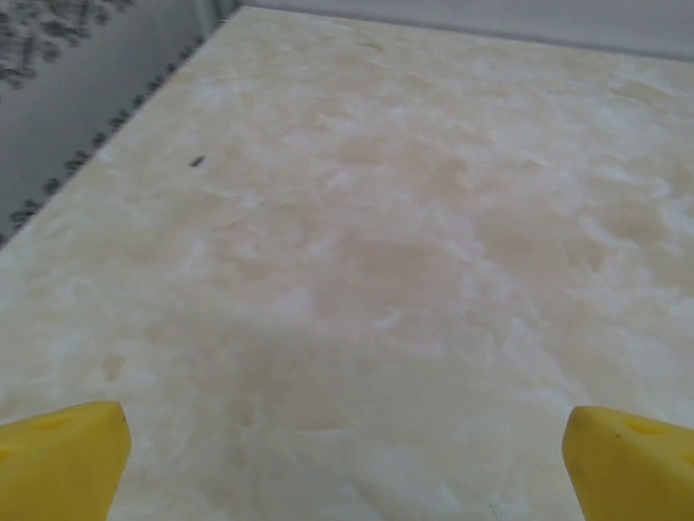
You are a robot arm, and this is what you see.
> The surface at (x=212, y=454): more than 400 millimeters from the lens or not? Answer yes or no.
No.
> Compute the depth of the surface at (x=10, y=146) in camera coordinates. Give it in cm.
29 centimeters.
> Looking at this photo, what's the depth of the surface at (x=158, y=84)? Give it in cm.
42 centimeters.
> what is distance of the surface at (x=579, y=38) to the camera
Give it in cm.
40 centimeters.
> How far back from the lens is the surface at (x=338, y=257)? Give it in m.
0.25 meters.
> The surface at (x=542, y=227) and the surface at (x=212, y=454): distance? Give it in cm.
21 centimeters.
